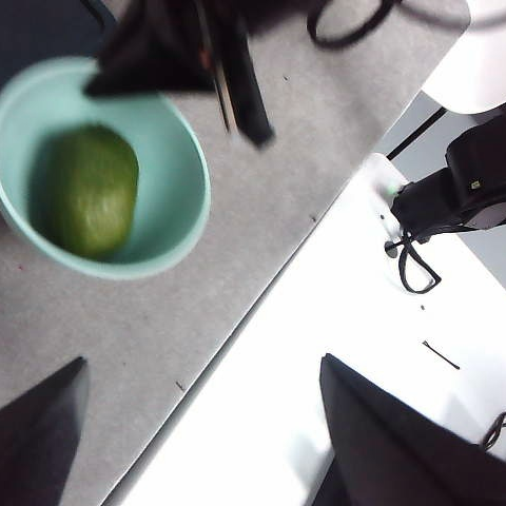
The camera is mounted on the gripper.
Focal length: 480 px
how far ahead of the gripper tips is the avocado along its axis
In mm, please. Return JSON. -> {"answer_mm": 163}
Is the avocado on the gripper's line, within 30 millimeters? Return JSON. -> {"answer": false}
